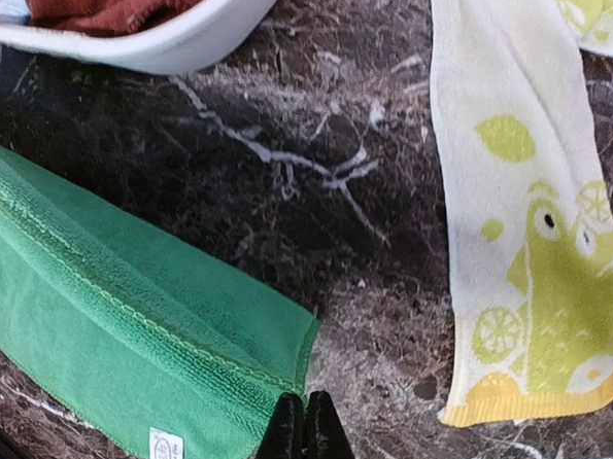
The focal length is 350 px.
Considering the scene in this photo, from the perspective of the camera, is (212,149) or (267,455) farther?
(212,149)

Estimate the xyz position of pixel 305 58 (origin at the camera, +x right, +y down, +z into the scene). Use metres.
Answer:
(0.000, -0.107, 0.203)

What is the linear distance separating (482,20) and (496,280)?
160mm

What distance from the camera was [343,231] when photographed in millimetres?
199

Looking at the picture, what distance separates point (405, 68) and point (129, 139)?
0.18m

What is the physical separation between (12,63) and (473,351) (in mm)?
431

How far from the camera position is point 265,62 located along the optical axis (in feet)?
0.67

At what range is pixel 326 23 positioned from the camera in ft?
0.67

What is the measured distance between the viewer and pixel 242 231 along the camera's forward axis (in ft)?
0.66

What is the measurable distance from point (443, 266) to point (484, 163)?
0.07m

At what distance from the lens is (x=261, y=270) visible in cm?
20.1

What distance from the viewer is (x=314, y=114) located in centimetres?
20.1

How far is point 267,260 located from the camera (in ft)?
0.66

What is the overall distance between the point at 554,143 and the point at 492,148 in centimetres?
3.9

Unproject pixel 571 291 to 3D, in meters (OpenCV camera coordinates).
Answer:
(0.164, 0.039, 0.174)

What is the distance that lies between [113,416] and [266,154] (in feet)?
0.69

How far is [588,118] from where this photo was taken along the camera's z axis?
0.17 meters

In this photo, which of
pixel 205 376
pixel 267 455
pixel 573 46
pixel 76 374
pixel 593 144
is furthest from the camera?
pixel 76 374

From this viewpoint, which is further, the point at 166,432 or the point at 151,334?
the point at 166,432

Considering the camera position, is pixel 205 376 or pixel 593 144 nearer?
pixel 205 376

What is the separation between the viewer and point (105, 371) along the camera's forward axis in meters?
0.20

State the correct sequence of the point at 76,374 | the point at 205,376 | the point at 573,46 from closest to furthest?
the point at 205,376 → the point at 573,46 → the point at 76,374

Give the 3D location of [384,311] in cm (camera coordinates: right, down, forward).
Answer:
(4.5, 4.7, 19.6)
